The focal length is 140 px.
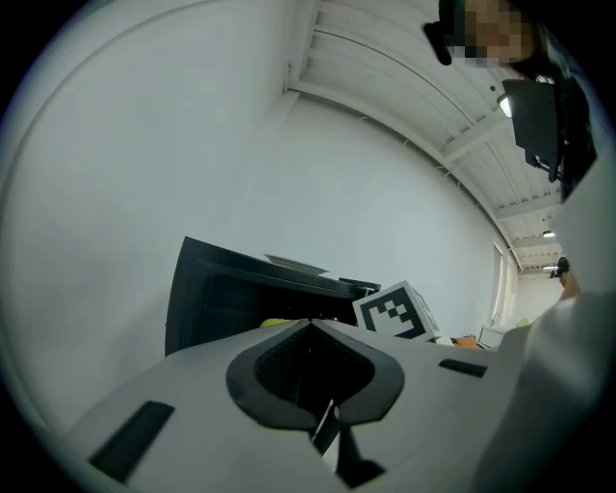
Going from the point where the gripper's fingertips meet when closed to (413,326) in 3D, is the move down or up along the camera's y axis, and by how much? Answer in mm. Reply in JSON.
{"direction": "down", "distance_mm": 19}

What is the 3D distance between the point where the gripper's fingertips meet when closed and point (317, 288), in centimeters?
14.6

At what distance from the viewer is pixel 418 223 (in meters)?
1.18

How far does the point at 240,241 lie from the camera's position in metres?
0.88

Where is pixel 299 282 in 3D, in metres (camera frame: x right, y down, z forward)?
(-0.014, 0.060, 0.232)

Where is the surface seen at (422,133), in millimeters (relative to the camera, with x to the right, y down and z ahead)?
(1272, -1265, 1130)

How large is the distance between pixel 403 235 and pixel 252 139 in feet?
4.79

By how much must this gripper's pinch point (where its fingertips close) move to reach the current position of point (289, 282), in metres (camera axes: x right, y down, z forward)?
(-0.038, 0.003, 0.109)

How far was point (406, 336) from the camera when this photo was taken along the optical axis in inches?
4.01

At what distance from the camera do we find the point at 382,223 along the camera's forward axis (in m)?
1.09

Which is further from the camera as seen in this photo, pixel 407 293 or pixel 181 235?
pixel 181 235

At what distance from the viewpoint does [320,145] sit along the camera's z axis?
105.9cm

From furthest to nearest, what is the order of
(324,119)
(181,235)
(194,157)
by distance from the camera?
1. (324,119)
2. (181,235)
3. (194,157)

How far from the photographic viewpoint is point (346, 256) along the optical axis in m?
1.01

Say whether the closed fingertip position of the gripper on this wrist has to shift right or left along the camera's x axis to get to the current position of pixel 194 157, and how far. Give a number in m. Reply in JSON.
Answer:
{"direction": "left", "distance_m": 0.496}

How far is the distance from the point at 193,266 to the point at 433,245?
5.746 ft

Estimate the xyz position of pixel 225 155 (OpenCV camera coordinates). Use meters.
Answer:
(-0.477, -0.522, 0.691)

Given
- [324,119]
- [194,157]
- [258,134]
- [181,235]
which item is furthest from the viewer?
[324,119]

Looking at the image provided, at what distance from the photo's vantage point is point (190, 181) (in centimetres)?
50.1

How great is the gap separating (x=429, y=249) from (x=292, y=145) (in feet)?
5.14

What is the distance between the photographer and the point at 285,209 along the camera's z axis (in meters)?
0.96

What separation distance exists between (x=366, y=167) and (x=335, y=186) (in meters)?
0.38

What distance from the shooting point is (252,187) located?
3.009 feet

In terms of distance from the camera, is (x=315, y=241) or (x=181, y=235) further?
(x=315, y=241)

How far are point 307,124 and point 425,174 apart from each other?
137.7cm

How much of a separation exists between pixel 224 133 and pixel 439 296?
2216mm
